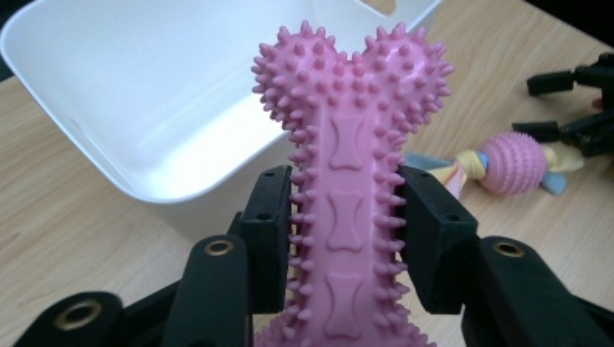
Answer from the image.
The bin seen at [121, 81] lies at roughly 27.7 cm from the camera.
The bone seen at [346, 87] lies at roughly 8.8 cm from the camera.
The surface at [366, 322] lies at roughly 7.4 cm from the camera.
